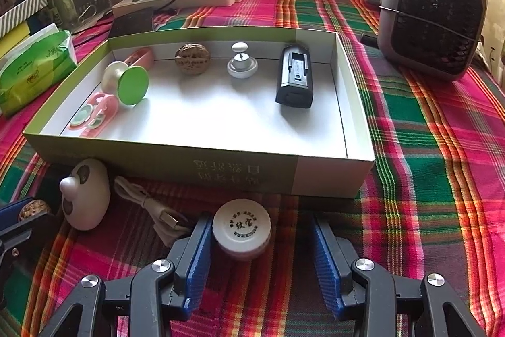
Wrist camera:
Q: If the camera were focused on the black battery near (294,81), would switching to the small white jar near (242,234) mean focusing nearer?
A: yes
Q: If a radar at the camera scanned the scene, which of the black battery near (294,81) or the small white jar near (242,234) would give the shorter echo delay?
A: the small white jar
